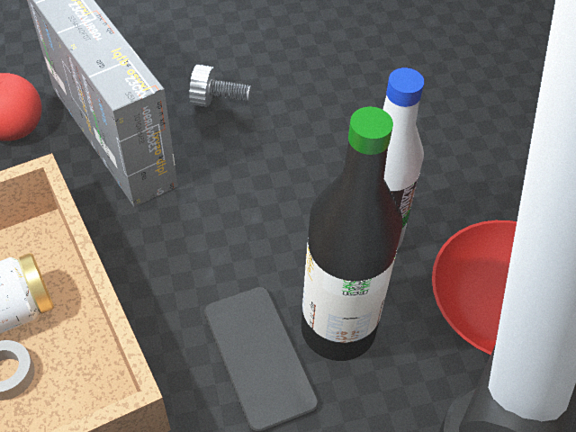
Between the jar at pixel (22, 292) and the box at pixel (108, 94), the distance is 20 cm.
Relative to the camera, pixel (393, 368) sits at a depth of 78 cm.
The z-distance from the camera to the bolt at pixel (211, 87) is 95 cm.
